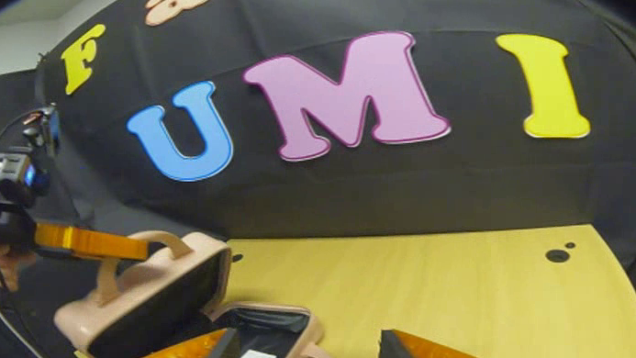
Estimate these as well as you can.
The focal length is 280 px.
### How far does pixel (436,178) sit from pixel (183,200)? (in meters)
approximately 0.707 meters

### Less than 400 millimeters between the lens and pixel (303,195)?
no

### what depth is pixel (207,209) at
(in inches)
approximately 31.6 inches

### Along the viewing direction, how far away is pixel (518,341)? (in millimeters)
approximately 270 millimeters

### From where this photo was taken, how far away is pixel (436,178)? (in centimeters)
approximately 57.4 centimeters

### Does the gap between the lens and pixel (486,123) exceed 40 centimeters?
yes

